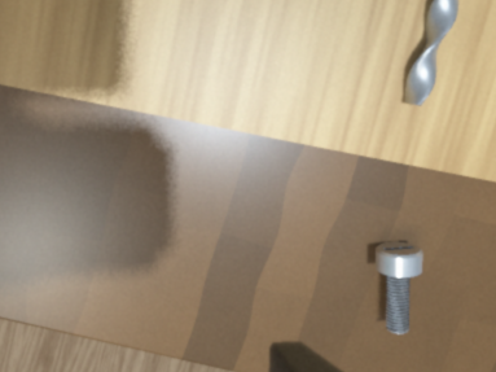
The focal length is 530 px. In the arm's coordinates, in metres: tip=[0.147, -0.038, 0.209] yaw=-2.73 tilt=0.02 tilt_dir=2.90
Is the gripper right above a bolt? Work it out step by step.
Bolt: at (399, 272)
Going straight down, the gripper lands at: (126, 196)
Offset right in the picture ≈ 0.115 m
Offset up in the picture ≈ -0.031 m
Picture right, in the arm's axes = (cos(yaw), sin(yaw)) = (cos(-2.73), sin(-2.73)) = (-0.916, -0.400)
Picture up, in the arm's axes = (-sin(yaw), cos(yaw)) = (0.400, -0.916)
Move = offset right × picture right + offset up × picture up = 0.115 × (-0.916, -0.400) + (-0.031) × (0.400, -0.916) = (-0.118, -0.018) m
New position = tip + move = (0.147, -0.038) + (-0.118, -0.018) = (0.029, -0.056) m
Distance to move = √((-0.118)² + (-0.018)²) = 0.119 m
Lined up (within 0.02 m)? 0.119 ≥ 0.02, so no
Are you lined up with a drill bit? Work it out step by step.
Drill bit: at (440, 18)
Going straight down, the gripper lands at: (126, 196)
Offset right in the picture ≈ 0.129 m
Offset up in the picture ≈ 0.073 m
Picture right, in the arm's axes = (cos(yaw), sin(yaw)) = (cos(-2.73), sin(-2.73)) = (-0.916, -0.400)
Picture up, in the arm's axes = (-sin(yaw), cos(yaw)) = (0.400, -0.916)
Move = offset right × picture right + offset up × picture up = 0.129 × (-0.916, -0.400) + 0.073 × (0.400, -0.916) = (-0.089, -0.118) m
New position = tip + move = (0.147, -0.038) + (-0.089, -0.118) = (0.058, -0.156) m
Distance to move = √((-0.089)² + (-0.118)²) = 0.148 m
Lined up (within 0.02 m)? 0.148 ≥ 0.02, so no
